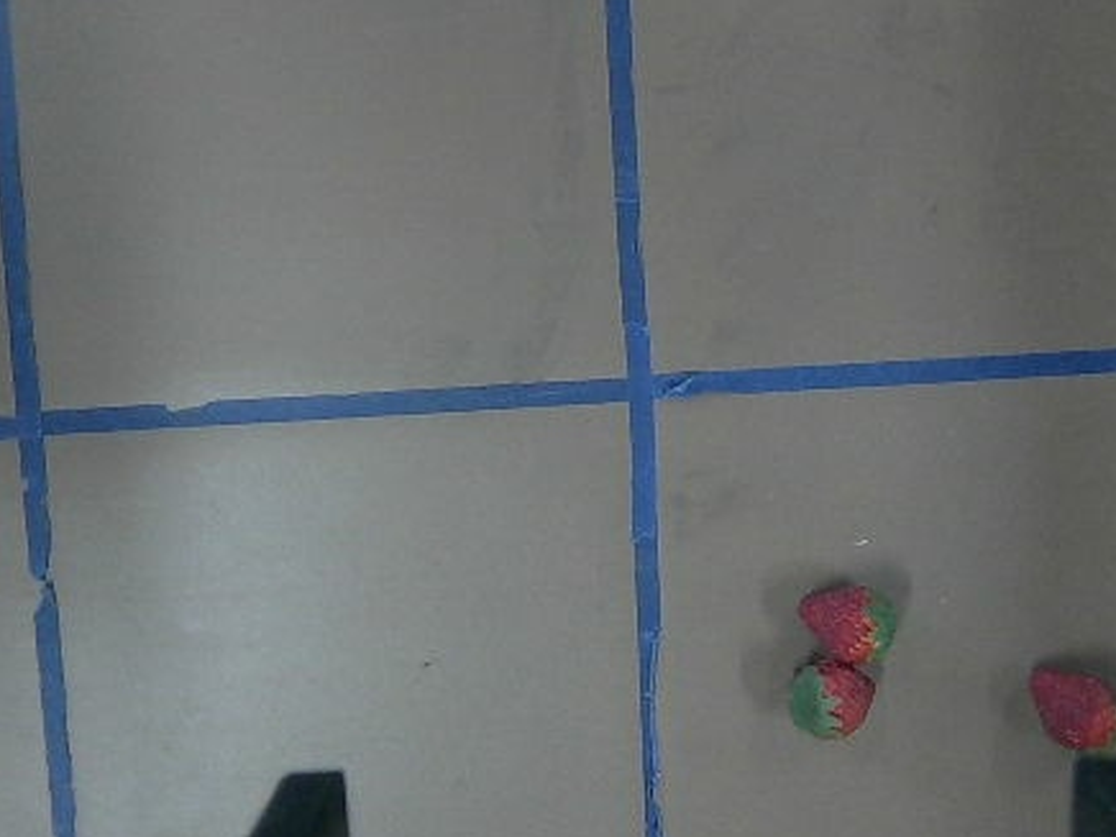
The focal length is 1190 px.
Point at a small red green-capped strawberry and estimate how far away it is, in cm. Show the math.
Location: (833, 694)
Opposite edges: (811, 734), (847, 663)
Span in pixels = √((847 − 811)² + (734 − 663)²) = 80 px
Real span ≈ 3.1 cm
Depth = focal length × real span ÷ span in pixels = 1190 × 3.1 ÷ 80 = 46.1 cm
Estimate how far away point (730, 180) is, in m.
0.477
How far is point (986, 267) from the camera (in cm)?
48.5
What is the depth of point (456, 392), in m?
0.480
